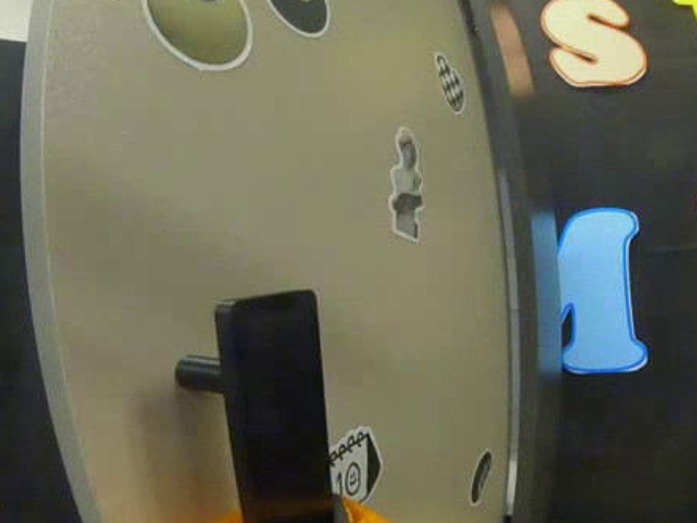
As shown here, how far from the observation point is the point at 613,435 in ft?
2.500

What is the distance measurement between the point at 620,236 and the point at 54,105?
2.861ft

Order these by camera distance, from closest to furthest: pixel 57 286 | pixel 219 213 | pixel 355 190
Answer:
pixel 57 286 < pixel 219 213 < pixel 355 190

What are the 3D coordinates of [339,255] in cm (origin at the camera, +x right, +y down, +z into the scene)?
(-0.3, -0.2, 19.4)

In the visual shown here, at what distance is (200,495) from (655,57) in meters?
1.049

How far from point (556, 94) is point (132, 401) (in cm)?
96.6

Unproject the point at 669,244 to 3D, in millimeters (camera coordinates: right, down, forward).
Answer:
(551, -42, 747)

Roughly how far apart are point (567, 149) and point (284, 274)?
2.736 ft

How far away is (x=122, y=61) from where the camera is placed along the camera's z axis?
11.9cm

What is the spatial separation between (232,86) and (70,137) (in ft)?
0.208

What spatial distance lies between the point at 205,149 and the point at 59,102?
4.8 centimetres

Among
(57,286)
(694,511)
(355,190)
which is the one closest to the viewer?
(57,286)

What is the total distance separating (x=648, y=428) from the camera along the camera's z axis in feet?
2.412

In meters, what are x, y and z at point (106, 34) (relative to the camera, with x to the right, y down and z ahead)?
(-0.064, -0.072, 0.114)

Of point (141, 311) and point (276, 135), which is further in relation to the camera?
point (276, 135)

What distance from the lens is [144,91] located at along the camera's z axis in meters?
0.125

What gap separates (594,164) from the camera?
820mm

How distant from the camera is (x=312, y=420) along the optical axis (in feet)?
0.399

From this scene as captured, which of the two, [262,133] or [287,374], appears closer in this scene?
[287,374]

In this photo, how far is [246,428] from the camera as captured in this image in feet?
0.348

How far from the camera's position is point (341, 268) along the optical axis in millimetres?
193

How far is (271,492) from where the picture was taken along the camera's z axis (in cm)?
10.8
